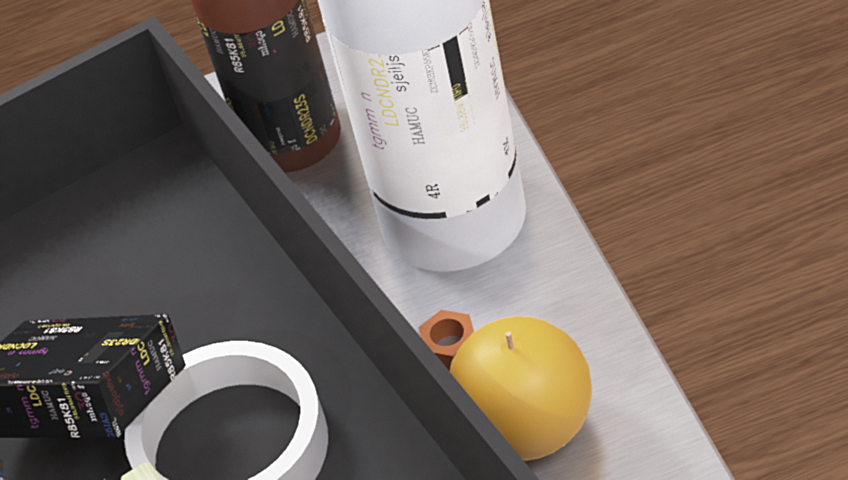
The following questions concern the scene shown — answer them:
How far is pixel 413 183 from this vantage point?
87.3 cm

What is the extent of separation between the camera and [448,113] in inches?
33.07

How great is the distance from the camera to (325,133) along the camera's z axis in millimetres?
979

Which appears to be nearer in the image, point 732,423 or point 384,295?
point 384,295

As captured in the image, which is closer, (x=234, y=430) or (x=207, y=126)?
(x=234, y=430)

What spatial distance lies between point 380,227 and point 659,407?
17.9cm

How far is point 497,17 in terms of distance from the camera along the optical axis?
235.7 centimetres

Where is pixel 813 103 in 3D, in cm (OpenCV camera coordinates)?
(46.2, -16.2, 216.8)

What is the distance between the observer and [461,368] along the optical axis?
81.3 centimetres

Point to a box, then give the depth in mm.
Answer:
(84, 374), 821 mm

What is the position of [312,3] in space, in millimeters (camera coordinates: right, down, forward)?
(-148, -315, 2435)

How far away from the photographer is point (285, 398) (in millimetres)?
881

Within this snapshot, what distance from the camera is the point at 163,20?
246.2 cm

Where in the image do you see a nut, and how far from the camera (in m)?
[444,329], 0.889 m

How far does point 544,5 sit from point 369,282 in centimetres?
157.6

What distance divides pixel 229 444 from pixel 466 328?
0.412 ft

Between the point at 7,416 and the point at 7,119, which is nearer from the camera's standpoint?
the point at 7,416

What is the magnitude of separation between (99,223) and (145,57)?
0.092 meters

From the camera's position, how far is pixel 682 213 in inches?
82.23
